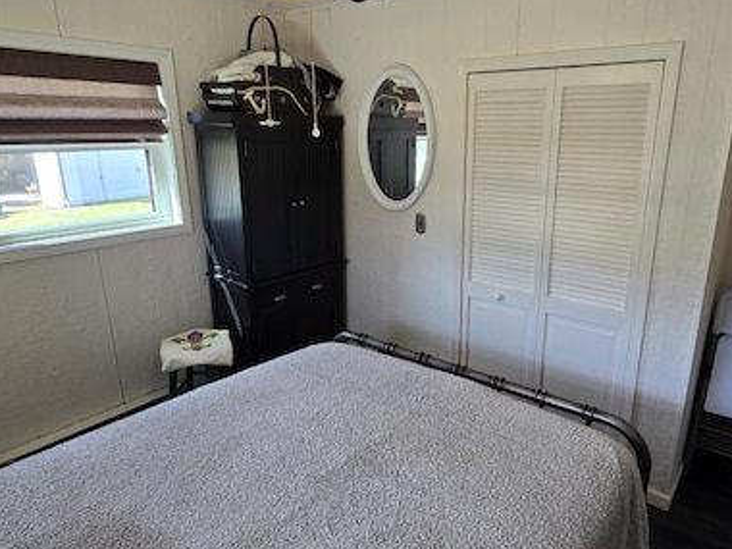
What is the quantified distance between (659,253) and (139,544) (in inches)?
83.7

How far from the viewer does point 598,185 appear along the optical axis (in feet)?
7.32

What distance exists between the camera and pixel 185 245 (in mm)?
3241

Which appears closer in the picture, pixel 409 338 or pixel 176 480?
pixel 176 480

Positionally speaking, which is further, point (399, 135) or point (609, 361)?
point (399, 135)

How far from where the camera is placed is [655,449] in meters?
2.24

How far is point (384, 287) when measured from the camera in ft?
10.8

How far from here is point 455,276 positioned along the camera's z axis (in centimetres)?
288

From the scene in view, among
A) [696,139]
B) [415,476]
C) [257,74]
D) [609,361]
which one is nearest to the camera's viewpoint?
[415,476]

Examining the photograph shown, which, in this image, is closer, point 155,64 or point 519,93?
point 519,93

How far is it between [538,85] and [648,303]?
1125 mm

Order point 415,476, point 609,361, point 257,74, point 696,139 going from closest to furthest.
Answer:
point 415,476, point 696,139, point 609,361, point 257,74

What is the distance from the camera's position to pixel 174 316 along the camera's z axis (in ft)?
10.7

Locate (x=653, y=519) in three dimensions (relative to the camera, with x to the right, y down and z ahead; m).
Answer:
(1.32, 1.12, 2.15)

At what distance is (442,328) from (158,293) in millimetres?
1691

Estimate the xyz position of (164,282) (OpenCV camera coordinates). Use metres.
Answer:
(-1.17, 0.05, 3.20)

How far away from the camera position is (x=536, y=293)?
2542 mm

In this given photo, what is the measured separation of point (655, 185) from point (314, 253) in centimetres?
199

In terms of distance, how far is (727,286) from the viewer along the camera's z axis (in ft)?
7.83

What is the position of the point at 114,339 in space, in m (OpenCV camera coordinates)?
(-1.38, 0.37, 3.05)

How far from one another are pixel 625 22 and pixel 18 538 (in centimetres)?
267

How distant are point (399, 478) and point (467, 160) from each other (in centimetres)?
177

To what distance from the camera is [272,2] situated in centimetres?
325
